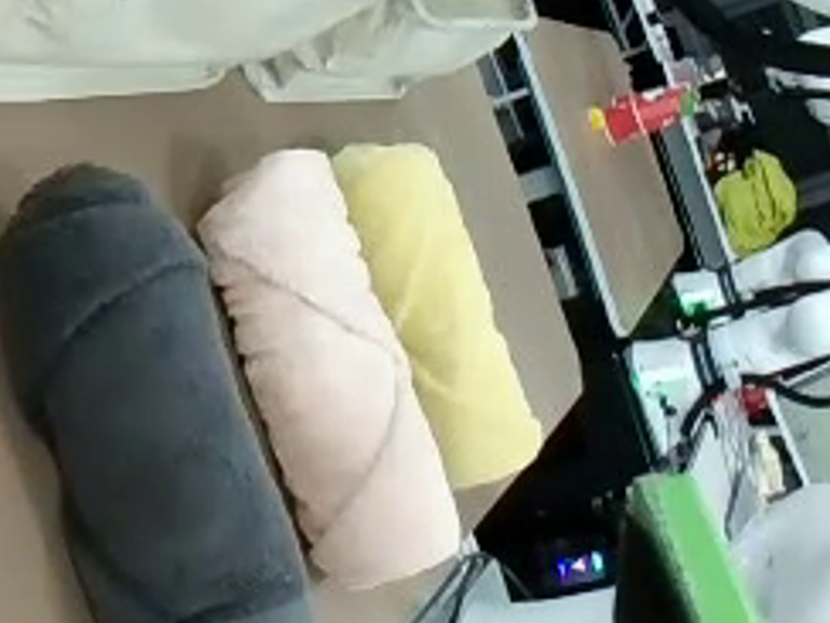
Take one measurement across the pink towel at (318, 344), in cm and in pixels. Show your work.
Physical size ≈ 20.9 cm
Edges: (255, 168), (403, 578)
Size in the image = √((403 − 255)² + (578 − 168)²) = 436 px
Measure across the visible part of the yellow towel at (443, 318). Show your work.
Physical size ≈ 21.3 cm
Edges: (379, 147), (502, 475)
Size in the image = √((502 − 379)² + (475 − 147)²) = 350 px
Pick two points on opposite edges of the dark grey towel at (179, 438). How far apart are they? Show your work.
Physical size ≈ 7.0 cm
Edges: (63, 477), (247, 416)
Size in the image = √((247 − 63)² + (477 − 416)²) = 194 px
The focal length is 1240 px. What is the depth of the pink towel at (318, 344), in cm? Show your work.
Distance from the camera = focal length × physical size ÷ size in the image = 1240 × 20.9 ÷ 436 = 59.4 cm
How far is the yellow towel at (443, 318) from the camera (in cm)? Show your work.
Distance from the camera = focal length × physical size ÷ size in the image = 1240 × 21.3 ÷ 350 = 75.5 cm
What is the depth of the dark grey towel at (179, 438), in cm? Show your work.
Distance from the camera = focal length × physical size ÷ size in the image = 1240 × 7.0 ÷ 194 = 44.7 cm
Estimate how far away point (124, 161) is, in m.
0.576
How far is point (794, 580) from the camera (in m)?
0.942
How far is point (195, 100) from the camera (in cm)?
66.5
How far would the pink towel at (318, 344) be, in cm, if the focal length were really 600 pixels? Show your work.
Distance from the camera = focal length × physical size ÷ size in the image = 600 × 20.9 ÷ 436 = 28.8 cm
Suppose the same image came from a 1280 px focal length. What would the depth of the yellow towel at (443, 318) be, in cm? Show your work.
Distance from the camera = focal length × physical size ÷ size in the image = 1280 × 21.3 ÷ 350 = 77.9 cm
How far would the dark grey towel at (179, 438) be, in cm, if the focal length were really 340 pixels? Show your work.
Distance from the camera = focal length × physical size ÷ size in the image = 340 × 7.0 ÷ 194 = 12.3 cm
